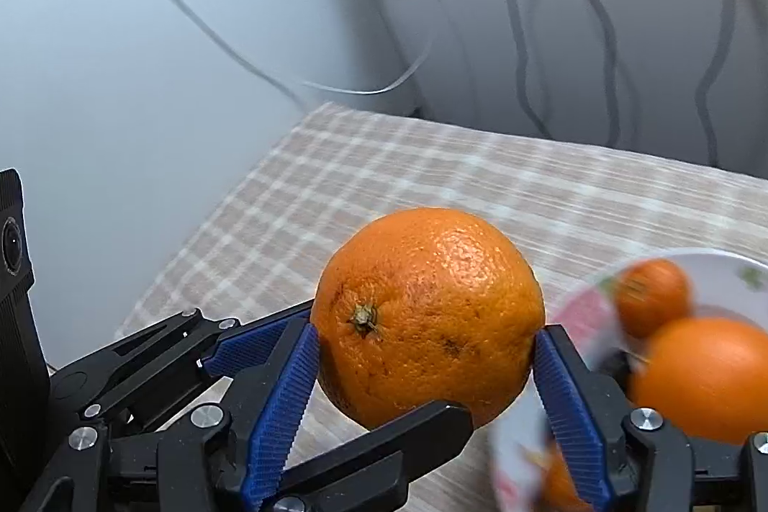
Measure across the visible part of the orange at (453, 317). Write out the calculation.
Real size ~ 6.6 cm
Edges: (310, 319), (544, 316)
Apparent size = sqrt((544 - 310)**2 + (319 - 316)**2) = 234 px
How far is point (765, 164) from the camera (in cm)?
38.7
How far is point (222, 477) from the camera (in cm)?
6.2
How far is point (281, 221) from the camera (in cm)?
40.1
